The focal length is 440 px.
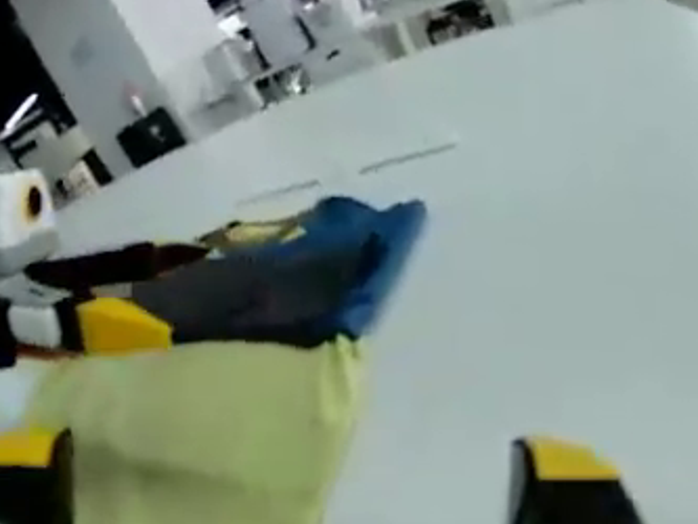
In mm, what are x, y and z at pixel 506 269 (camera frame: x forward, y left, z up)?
(268, -100, -6)

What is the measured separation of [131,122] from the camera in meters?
2.818

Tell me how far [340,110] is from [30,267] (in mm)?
629

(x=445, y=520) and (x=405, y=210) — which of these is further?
(x=405, y=210)

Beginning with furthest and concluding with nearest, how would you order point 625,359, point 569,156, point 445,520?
point 569,156
point 625,359
point 445,520

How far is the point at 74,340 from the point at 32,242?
0.092 metres

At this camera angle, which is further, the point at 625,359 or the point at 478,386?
the point at 478,386

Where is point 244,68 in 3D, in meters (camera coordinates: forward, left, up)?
(2.562, 0.646, 1.240)

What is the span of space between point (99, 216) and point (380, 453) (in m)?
1.053

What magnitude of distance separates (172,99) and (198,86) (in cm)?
28.3

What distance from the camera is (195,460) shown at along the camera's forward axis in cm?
22.0

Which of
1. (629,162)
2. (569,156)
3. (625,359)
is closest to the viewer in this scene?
(625,359)

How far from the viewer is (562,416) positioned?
0.171m

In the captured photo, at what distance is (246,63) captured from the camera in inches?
101.02

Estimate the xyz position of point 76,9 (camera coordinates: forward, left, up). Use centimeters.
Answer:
(232.1, 190.1, 181.5)

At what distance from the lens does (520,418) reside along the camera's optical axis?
18.2cm

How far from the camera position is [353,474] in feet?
0.631

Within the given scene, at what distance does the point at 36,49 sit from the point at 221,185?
337.1cm

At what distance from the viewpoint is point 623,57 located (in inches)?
17.64

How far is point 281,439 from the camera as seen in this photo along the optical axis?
0.223m

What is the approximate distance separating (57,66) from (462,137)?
3.548 metres

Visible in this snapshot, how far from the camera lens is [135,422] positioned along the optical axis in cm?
26.2

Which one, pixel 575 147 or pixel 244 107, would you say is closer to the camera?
pixel 575 147
